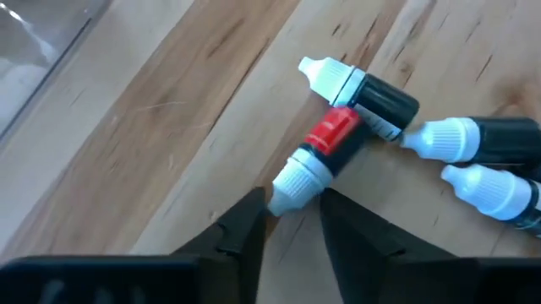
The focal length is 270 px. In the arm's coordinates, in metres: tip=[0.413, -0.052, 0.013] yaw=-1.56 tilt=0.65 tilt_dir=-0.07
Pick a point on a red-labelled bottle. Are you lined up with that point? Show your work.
Red-labelled bottle: pixel (325, 147)
Going straight down, the gripper lands at: (297, 202)
Gap right in the picture: about 0.009 m
Gap up in the picture: about 0.018 m
Picture right, in the arm's axes = (cos(yaw), sin(yaw)) = (cos(-1.56), sin(-1.56)) = (0.011, -1.000)
Picture up, in the arm's axes = (-sin(yaw), cos(yaw)) = (1.000, 0.011)
Move = gap right * picture right + gap up * picture up = 0.009 * (0.011, -1.000) + 0.018 * (1.000, 0.011) = (0.018, -0.009) m
Target = tip + move = (0.413, -0.052) + (0.018, -0.009) = (0.431, -0.061) m
Distance to move = sqrt(0.018^2 + (-0.009)^2) = 0.02012 m
Lined up (within 0.02 m)? 0.02012 >= 0.02, so no
